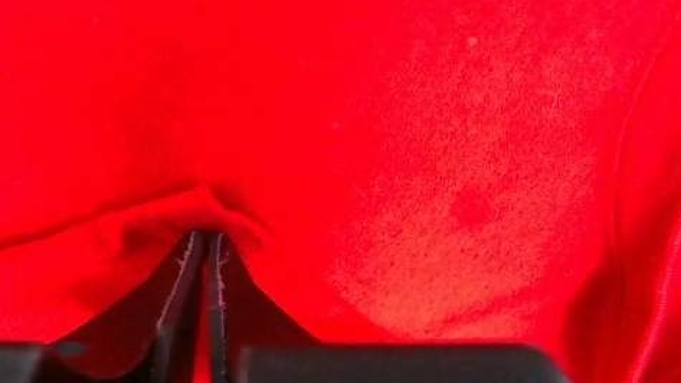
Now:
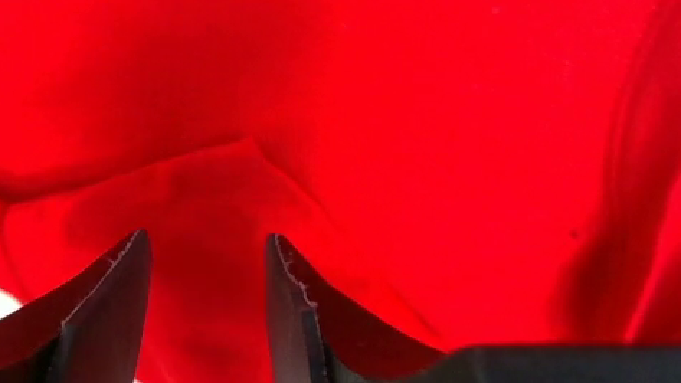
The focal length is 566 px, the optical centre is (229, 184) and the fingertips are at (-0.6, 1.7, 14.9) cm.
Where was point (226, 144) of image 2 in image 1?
[179, 193]
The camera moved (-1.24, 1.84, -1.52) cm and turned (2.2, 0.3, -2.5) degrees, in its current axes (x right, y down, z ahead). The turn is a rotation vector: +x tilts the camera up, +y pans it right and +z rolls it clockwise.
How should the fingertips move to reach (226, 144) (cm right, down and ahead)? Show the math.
Match in image 1: (179, 193)
Lens distortion: small
Corrected for the turn = (179, 193) rotated by (-2.2, -0.3, 2.5) degrees = (175, 213)
Disparity in y = 213 - 144 = 69 px
Pixels from centre = 213 - 184 = 29 px
Depth = (focal length * move down - pixels from centre * move ahead) / disparity = (566 * 1.84 - 29 * (-1.52)) / 69 = (1041.44 - (-44.08)) / 69 = 1085.52 / 69 = 15.7 cm
Right of the camera = (x - centre x) * depth / focal length = (226 - 229) * 15.7 / 566 = -0.1 cm
Down from the camera = (y - centre y) * depth / focal length = (144 - 184) * 15.7 / 566 = -1.1 cm
Offset = (right, down, depth) - fingertips = (-0.1, -1.1, 15.7) - (-0.6, 1.7, 14.9) = (0.5, -2.8, 0.8) cm
If I closed now, would that point be between the fingertips? no
